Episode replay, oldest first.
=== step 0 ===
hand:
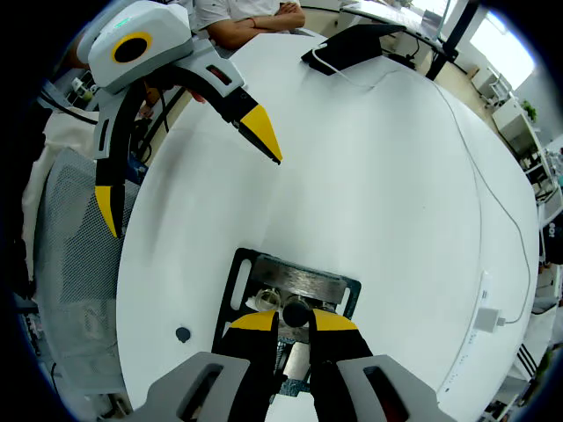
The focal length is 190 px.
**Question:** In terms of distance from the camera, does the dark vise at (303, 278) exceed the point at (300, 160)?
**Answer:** Nope

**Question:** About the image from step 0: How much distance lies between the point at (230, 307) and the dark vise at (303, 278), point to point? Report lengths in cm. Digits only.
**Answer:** 9.2

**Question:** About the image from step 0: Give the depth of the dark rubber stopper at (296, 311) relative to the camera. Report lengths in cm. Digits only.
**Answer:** 12.1

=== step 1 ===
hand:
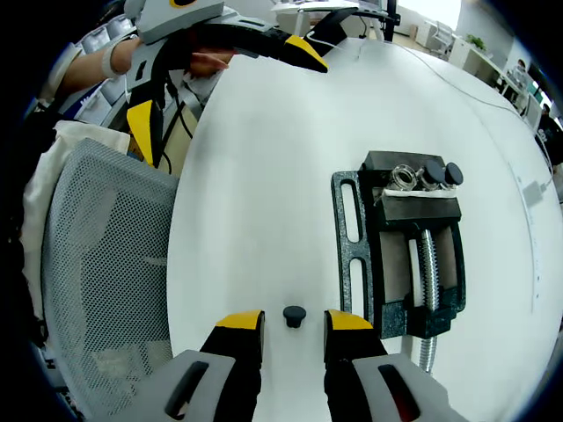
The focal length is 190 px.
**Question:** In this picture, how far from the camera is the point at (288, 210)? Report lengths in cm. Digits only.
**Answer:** 17.1

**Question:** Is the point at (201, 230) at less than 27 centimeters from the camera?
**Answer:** Yep

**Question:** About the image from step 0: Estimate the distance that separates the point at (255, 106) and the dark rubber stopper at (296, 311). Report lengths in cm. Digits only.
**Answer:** 15.1

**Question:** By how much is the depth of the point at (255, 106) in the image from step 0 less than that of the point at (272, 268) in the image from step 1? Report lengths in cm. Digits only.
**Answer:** 4.2

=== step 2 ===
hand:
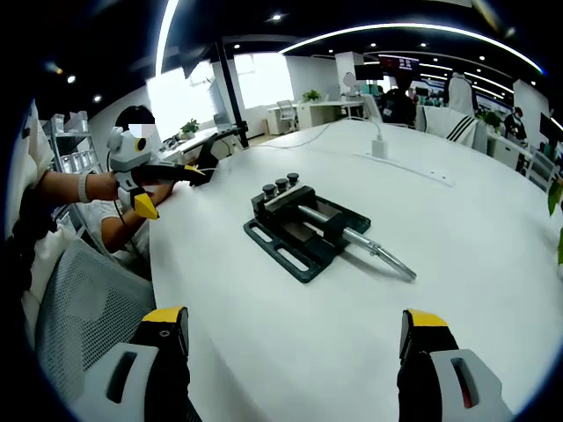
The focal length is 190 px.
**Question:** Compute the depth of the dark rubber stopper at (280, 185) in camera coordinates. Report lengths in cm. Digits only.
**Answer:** 26.7

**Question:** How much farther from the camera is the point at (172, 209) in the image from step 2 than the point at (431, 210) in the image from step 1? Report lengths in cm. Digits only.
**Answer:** 31.3

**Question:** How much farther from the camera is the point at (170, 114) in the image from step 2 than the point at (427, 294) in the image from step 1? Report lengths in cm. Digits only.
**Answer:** 279.3

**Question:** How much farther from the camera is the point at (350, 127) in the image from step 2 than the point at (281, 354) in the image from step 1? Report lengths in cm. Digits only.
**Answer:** 69.4

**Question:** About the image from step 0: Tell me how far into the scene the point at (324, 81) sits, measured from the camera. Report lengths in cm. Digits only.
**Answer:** 23.9

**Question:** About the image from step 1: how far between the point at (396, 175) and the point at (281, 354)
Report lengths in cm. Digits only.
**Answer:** 17.3

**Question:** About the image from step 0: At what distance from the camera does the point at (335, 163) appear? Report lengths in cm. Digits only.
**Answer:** 20.9

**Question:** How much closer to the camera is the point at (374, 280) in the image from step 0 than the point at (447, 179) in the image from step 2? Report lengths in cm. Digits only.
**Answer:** 14.2

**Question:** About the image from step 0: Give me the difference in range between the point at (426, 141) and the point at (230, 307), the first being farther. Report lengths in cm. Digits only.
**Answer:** 4.5

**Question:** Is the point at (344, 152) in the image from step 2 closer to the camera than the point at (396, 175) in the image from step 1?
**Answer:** Nope

